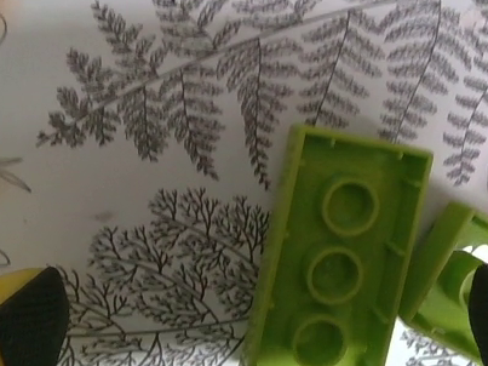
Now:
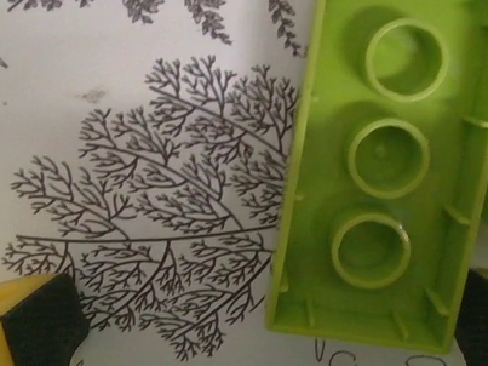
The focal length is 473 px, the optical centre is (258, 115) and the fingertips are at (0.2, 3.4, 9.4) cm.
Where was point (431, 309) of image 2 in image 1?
out of view
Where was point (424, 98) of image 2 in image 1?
[360, 232]
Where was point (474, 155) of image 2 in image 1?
[393, 272]
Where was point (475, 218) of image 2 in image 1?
[393, 318]
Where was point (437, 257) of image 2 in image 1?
[365, 345]
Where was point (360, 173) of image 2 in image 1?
[314, 286]
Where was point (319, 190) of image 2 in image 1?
[285, 299]
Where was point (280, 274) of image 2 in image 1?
[253, 363]
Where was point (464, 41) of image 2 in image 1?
[388, 189]
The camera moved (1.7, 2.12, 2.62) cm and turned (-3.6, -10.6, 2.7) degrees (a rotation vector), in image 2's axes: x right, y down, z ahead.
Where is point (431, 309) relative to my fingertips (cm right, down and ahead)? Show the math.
Match in image 1: out of view, so can't triangulate
Depth ≈ 8.4 cm
Right of the camera = (x - centre x) * depth / focal length = (431 - 258) * 8.4 / 473 = 3.1 cm
Down from the camera = (y - centre y) * depth / focal length = (309 - 115) * 8.4 / 473 = 3.4 cm
From the fingertips = (right, down, depth) - fingertips = (3.1, 3.4, 8.4) - (0.2, 3.4, 9.4) = (2.9, 0.0, -1.0) cm
If I closed now, would that point be between the fingertips? maybe
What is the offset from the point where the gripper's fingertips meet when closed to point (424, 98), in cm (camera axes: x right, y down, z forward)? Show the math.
Match in image 1: (360, 232)
Lens distortion: small
With the camera's turn undone = (360, 232) rotated by (3.6, 10.6, -2.7) degrees = (460, 200)
Shift in y = 200 - 98 = 102 px
Pixels from centre = 200 - 115 = 85 px
Depth = (focal length * move down - pixels from centre * move ahead) / shift = (473 * 2.12 - 85 * 2.62) / 102 = (1002.76 - 222.7) / 102 = 780.06 / 102 = 7.6 cm
Right of the camera = (x - centre x) * depth / focal length = (424 - 258) * 7.6 / 473 = 2.7 cm
Down from the camera = (y - centre y) * depth / focal length = (98 - 115) * 7.6 / 473 = -0.3 cm
From the fingertips = (right, down, depth) - fingertips = (2.7, -0.3, 7.6) - (0.2, 3.4, 9.4) = (2.5, -3.7, -1.8) cm
If I closed now, would that point be between the fingertips? no
